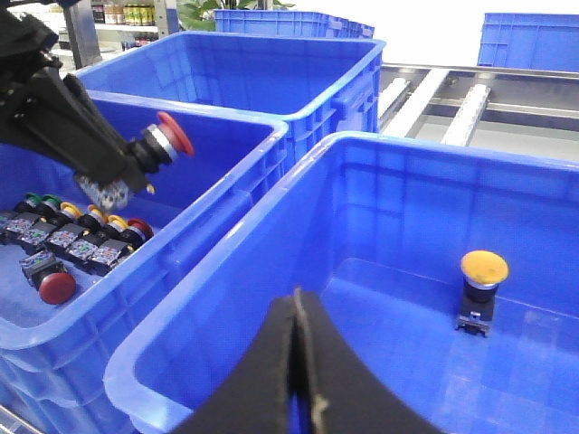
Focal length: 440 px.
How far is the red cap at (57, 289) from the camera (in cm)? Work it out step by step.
True size ≈ 3.5 cm
Edge pixels: (57, 273), (57, 304)
Size in pixels = 304 - 273 = 31 px
Depth = focal length * true size / size in pixels = 440 * 3.5 / 31 = 49.7 cm
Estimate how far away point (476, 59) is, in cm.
144.0
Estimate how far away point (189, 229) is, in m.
0.349
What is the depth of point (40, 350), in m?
0.264
